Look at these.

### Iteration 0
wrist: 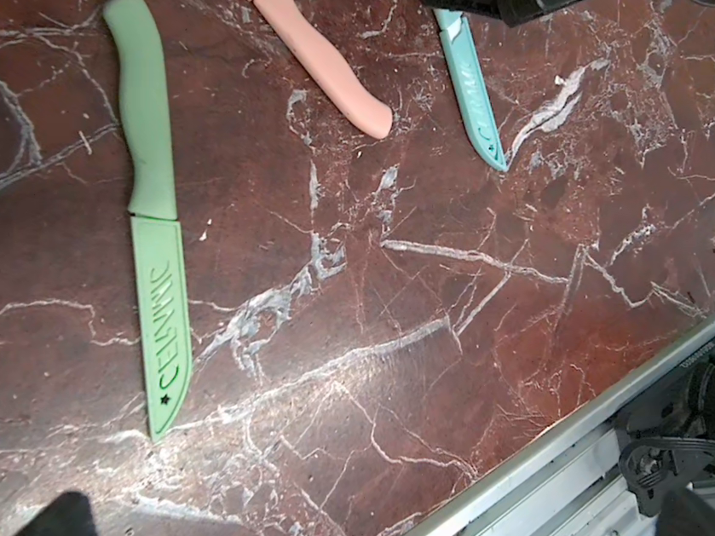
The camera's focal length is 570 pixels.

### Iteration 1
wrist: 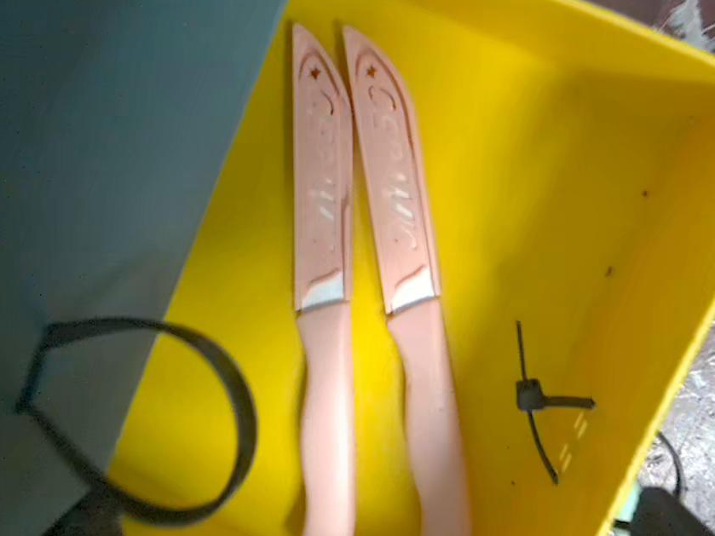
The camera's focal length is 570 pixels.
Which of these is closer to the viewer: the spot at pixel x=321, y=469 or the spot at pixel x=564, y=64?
Checking the spot at pixel x=321, y=469 against the spot at pixel x=564, y=64, the one with less depth is the spot at pixel x=564, y=64.

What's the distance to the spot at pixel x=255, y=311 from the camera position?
The photo places the spot at pixel x=255, y=311 at a depth of 200 mm.

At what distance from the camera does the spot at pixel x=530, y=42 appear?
Seen from the camera, the spot at pixel x=530, y=42 lies at a depth of 156 mm.

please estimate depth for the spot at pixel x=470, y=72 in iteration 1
Relative to the camera, the spot at pixel x=470, y=72 in iteration 1 sits at a depth of 178 mm.

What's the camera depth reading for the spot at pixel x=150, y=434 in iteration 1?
The distance from the camera to the spot at pixel x=150, y=434 in iteration 1 is 215 mm.

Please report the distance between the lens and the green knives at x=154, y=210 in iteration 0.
The green knives at x=154, y=210 in iteration 0 has a depth from the camera of 238 mm.

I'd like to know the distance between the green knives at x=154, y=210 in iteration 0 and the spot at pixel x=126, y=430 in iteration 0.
The distance of the green knives at x=154, y=210 in iteration 0 from the spot at pixel x=126, y=430 in iteration 0 is about 85 mm.

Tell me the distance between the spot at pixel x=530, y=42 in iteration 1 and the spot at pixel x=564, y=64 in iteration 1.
The straight-line distance between the spot at pixel x=530, y=42 in iteration 1 and the spot at pixel x=564, y=64 in iteration 1 is 15 mm.

